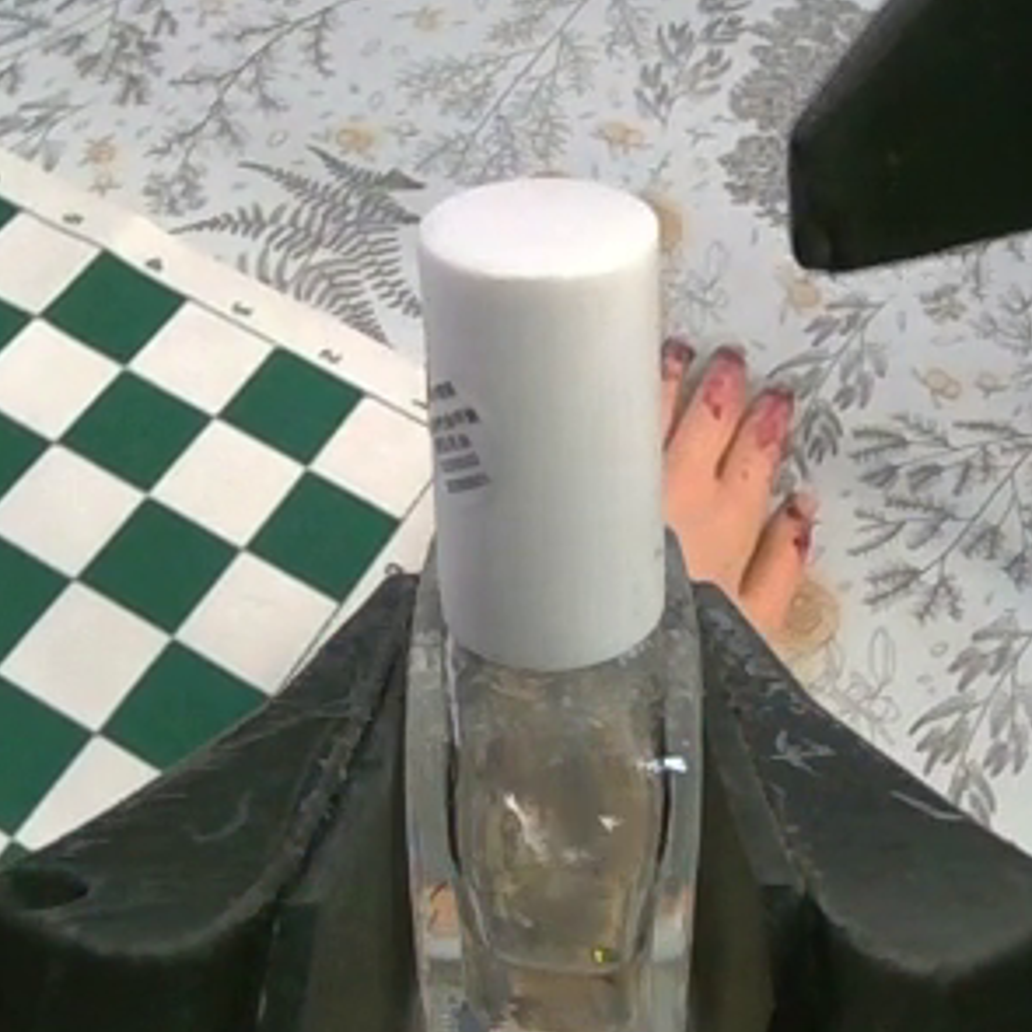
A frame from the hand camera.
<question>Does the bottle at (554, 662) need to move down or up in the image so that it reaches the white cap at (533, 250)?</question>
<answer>up</answer>
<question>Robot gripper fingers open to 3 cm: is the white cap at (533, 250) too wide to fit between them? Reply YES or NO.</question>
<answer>NO</answer>
